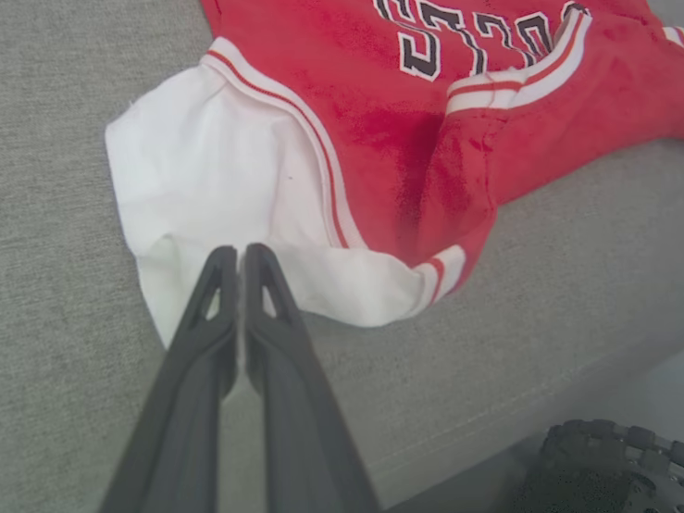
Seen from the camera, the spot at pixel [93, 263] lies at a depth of 0.15 meters.
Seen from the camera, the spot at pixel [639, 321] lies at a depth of 0.26 meters.
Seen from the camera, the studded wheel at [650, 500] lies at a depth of 0.41 meters.
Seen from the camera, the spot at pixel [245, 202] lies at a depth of 0.16 meters.
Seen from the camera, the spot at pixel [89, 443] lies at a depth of 0.14 meters.
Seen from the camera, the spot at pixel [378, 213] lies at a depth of 0.20 meters.
